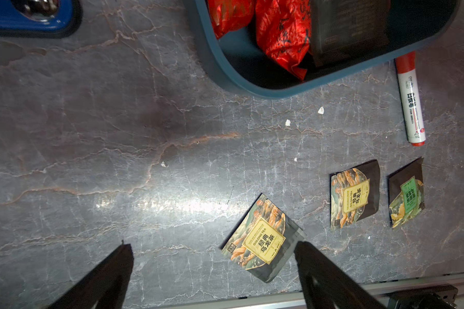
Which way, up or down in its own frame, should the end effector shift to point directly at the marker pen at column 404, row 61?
Up
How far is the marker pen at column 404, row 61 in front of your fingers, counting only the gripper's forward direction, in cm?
~18.3 centimetres
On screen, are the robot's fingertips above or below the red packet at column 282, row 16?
Below
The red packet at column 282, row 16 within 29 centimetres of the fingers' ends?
Yes
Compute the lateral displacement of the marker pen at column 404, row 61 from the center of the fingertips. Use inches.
9.5 inches to the right
